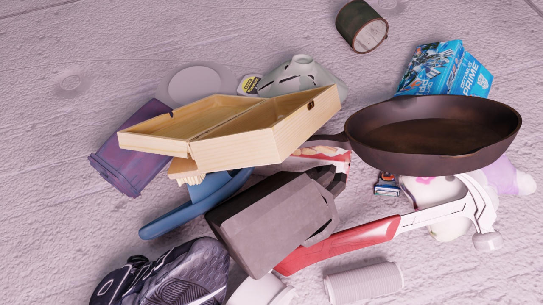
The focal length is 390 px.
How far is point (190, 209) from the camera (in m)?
0.593
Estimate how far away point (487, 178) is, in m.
0.564
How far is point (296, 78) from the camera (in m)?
0.701
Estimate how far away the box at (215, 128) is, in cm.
59.2
